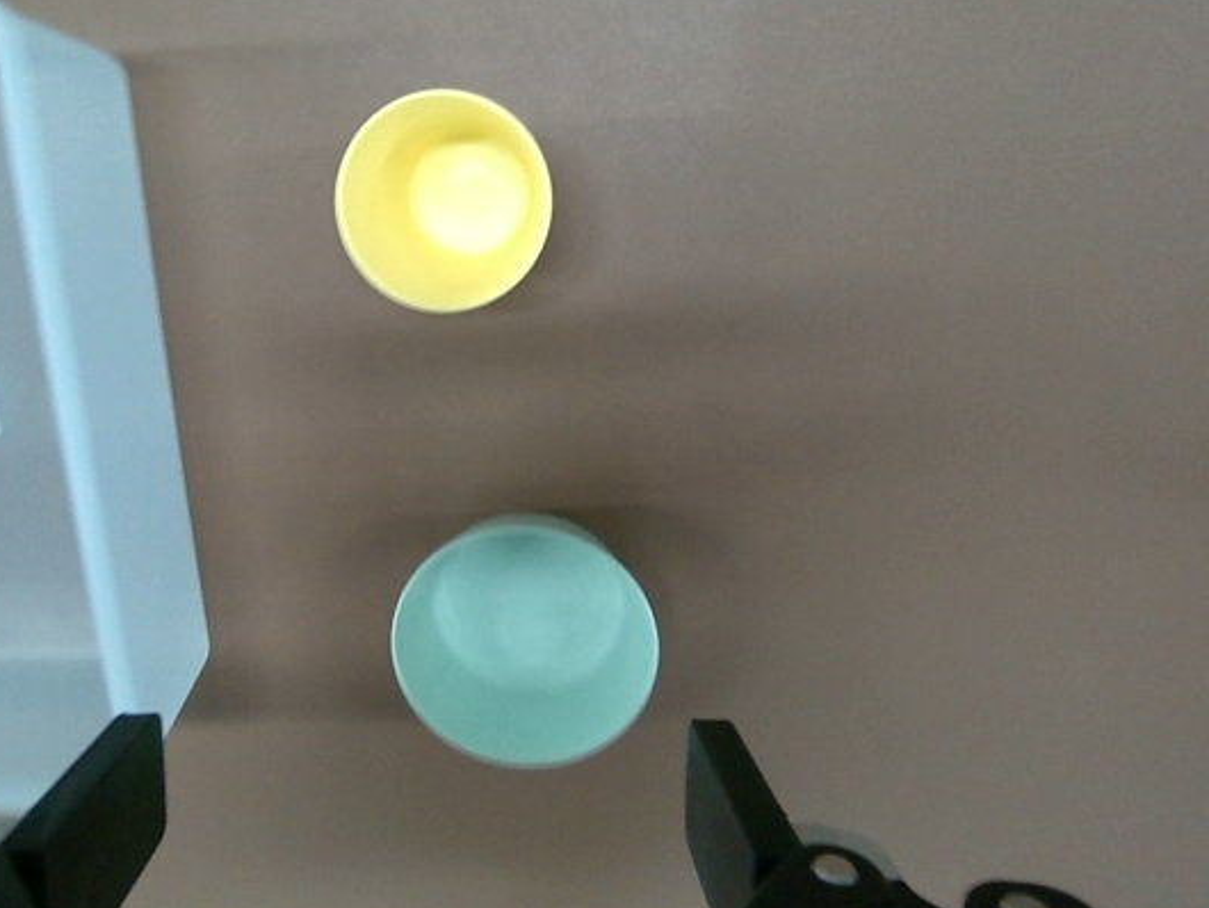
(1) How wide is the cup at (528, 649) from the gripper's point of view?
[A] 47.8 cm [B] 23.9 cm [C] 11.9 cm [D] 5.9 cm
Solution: [C] 11.9 cm
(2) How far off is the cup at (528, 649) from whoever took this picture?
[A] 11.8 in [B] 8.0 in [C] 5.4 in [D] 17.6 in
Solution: [D] 17.6 in
